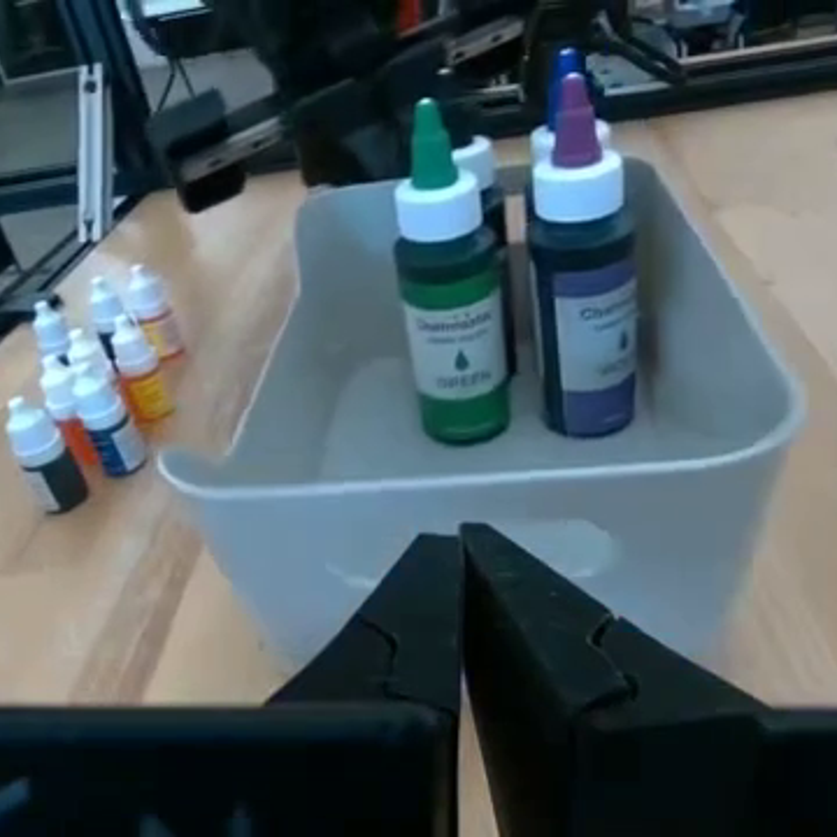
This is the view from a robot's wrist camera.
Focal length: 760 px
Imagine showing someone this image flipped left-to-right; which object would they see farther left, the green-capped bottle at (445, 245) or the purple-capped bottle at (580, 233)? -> the purple-capped bottle
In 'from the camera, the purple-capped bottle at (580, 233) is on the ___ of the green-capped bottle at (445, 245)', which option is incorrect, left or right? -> left
